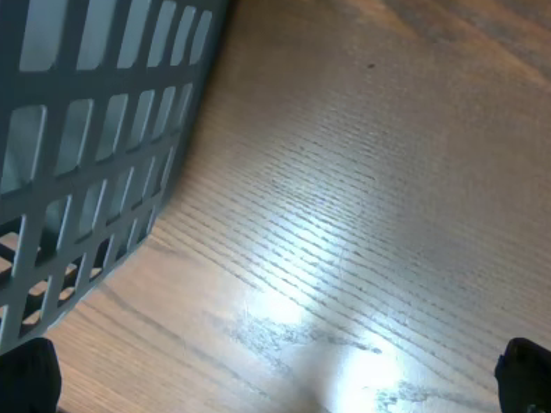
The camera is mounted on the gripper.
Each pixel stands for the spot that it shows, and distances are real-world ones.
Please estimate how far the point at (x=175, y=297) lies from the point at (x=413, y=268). The direct distance between the point at (x=175, y=297) and the point at (x=413, y=268) works out to 16.9 centimeters.
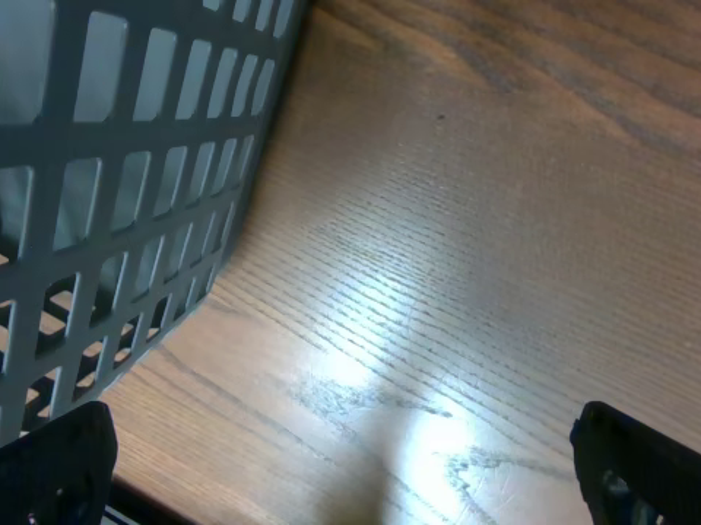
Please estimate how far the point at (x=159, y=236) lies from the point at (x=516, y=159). The direct distance between the point at (x=159, y=236) and the point at (x=516, y=159) works out to 17.9 centimeters.
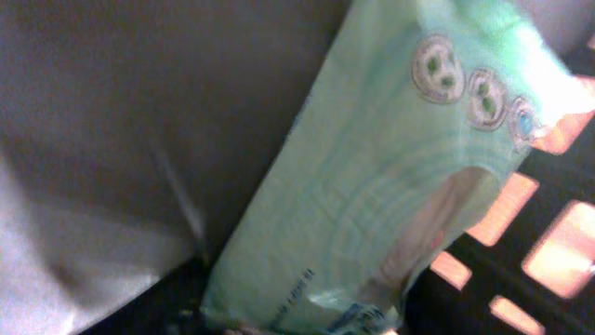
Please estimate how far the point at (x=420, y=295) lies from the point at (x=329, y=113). The direct distance between the point at (x=420, y=295) and the point at (x=329, y=113) works out to 4.9 centimeters.
